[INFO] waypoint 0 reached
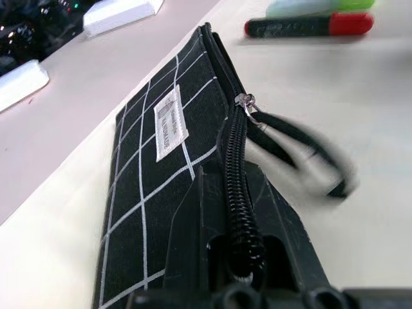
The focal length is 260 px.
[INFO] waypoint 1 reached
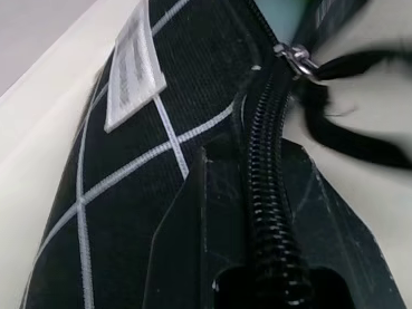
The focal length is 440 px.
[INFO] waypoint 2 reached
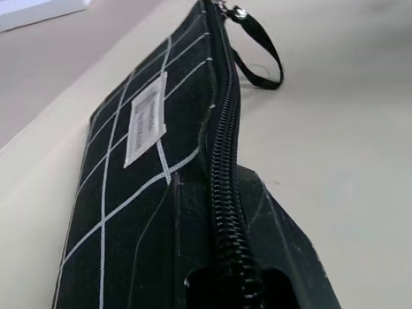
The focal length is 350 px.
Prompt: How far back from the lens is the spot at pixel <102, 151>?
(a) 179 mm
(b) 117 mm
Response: a

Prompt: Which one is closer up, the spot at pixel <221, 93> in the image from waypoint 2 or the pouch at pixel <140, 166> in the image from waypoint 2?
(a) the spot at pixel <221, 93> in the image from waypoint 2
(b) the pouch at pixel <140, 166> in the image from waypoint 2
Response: a

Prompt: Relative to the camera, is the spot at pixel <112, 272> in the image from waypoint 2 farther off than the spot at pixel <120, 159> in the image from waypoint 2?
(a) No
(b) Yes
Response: a

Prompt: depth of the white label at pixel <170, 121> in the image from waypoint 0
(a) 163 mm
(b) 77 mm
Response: a

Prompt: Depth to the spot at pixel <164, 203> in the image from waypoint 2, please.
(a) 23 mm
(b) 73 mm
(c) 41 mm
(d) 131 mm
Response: b

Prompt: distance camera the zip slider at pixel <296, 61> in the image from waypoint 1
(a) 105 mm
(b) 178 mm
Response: a

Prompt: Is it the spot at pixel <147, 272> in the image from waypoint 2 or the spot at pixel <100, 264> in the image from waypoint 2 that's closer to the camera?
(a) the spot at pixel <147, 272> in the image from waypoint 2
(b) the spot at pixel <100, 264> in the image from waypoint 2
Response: a

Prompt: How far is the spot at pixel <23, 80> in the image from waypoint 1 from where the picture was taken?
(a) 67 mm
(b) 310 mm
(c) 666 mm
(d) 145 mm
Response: b

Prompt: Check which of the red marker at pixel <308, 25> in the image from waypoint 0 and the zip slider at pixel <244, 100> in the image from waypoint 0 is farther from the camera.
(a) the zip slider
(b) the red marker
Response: b

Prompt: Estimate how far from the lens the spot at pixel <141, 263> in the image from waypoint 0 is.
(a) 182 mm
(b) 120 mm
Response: b

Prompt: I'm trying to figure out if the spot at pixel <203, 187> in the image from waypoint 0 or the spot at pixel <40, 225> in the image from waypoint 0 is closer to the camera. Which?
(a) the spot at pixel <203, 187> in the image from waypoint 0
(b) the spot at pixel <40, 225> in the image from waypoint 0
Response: a

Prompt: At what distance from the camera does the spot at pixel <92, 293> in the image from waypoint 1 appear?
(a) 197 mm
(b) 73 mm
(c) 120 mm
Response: c

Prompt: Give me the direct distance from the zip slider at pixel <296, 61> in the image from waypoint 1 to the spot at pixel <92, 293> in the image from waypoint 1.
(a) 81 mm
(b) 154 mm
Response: a

